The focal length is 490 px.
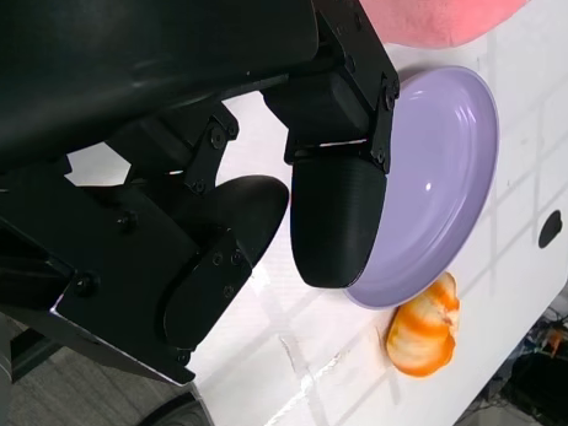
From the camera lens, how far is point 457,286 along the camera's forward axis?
20.91 inches

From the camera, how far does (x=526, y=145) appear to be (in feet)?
1.667

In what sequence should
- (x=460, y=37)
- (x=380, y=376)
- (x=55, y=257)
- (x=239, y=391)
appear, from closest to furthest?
(x=55, y=257)
(x=460, y=37)
(x=239, y=391)
(x=380, y=376)

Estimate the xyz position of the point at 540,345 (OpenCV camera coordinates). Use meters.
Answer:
(1.410, 0.733, 2.593)

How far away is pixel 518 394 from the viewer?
2676mm

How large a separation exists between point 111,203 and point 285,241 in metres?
0.247

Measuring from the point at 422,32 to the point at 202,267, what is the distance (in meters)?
0.190

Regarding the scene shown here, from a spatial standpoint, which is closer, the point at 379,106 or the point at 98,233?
the point at 98,233

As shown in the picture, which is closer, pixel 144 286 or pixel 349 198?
pixel 144 286

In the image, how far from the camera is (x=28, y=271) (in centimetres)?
8.3

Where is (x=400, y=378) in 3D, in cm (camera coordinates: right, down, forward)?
(12.6, 17.9, 52.4)

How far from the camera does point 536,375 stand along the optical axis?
8.790 ft

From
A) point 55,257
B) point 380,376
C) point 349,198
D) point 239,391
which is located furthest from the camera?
point 380,376

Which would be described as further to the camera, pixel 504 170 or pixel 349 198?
pixel 504 170

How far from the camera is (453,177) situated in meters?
0.428

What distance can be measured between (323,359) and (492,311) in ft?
1.052

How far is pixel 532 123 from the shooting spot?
49.7 centimetres

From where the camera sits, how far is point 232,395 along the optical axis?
1.178 ft

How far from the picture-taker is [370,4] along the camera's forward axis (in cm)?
23.0

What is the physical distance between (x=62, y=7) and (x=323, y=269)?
0.084m

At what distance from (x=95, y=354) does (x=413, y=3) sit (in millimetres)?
203

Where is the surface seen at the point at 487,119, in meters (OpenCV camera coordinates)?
(0.177, -0.082, 0.407)
